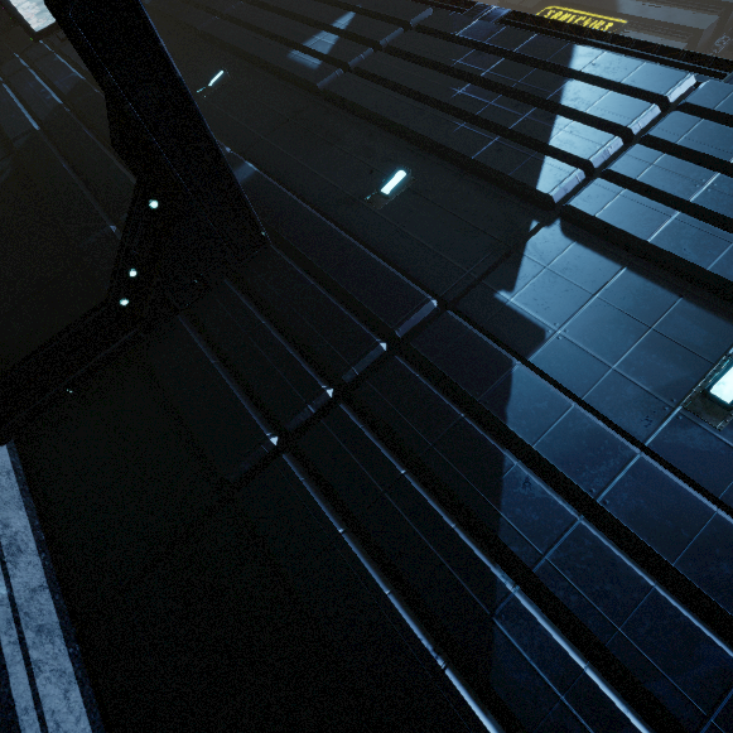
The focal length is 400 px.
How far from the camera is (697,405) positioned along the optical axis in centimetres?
449

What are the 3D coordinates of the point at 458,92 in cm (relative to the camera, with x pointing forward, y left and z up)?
(761, -174, 521)

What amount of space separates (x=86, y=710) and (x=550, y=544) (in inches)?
194

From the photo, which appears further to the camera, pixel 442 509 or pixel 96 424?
pixel 96 424

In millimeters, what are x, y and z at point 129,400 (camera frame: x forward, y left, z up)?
(5987, 3552, -506)

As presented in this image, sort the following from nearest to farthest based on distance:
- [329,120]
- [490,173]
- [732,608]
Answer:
[732,608], [490,173], [329,120]

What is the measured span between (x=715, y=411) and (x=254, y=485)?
5197 mm

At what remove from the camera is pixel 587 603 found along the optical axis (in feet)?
12.1

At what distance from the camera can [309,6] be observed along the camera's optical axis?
10.7m

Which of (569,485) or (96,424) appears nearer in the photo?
(569,485)

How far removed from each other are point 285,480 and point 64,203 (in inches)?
323

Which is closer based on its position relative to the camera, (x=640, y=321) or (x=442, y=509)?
(x=442, y=509)

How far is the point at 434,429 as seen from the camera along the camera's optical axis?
469cm

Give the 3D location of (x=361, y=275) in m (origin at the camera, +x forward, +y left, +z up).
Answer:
(5.98, 0.08, 1.35)

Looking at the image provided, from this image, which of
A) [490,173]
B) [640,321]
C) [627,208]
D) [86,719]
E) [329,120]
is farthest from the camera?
[329,120]

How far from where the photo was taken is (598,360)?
493 cm

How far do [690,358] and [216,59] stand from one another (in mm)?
12865

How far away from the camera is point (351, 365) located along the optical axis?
530cm

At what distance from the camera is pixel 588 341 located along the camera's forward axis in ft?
16.6

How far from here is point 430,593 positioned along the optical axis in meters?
3.96

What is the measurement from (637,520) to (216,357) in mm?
5419

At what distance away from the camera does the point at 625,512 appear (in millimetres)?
3967

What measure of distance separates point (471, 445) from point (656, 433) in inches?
78.2
